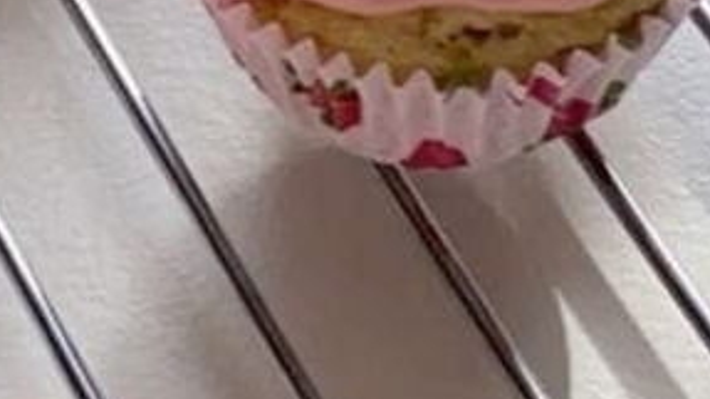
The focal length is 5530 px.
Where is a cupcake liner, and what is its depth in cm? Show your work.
Location: (416, 95)
Edge pixels: (228, 43), (634, 75)
Span in the image = sqrt((634 - 228)**2 + (75 - 43)**2) = 407 px
Real span ~ 4.6 cm
Depth = focal length * real span / span in the image = 5530 * 4.6 / 407 = 62.5 cm
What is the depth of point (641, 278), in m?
0.638
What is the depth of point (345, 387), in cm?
63.0
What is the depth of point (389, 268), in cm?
64.2
